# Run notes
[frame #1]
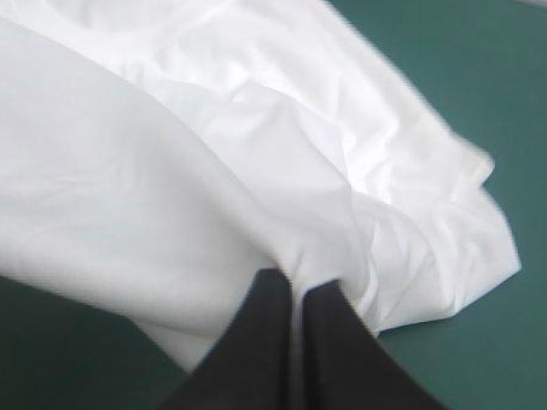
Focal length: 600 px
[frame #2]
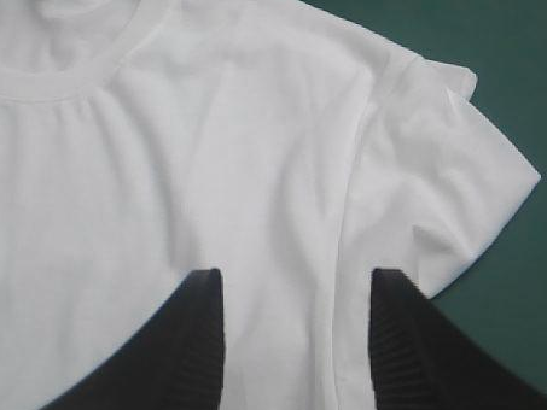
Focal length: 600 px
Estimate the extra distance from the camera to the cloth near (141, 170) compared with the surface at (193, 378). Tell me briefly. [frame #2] Estimated 25.1 centimetres.
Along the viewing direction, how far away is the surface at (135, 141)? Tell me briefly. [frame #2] Around 35.4 centimetres.
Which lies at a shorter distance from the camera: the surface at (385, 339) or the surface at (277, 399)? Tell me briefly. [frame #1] That would be the surface at (277, 399).
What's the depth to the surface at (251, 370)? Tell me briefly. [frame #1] Roughly 8.3 centimetres from the viewpoint.
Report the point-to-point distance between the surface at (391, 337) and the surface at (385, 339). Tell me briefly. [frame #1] Around 0.4 centimetres.
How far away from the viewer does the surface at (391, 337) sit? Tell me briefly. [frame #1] Roughly 32.0 centimetres from the viewpoint.
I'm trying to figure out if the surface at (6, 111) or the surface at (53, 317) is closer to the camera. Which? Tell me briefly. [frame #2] Closer: the surface at (53, 317)
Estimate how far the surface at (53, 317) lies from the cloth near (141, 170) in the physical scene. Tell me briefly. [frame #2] Around 9.1 centimetres.
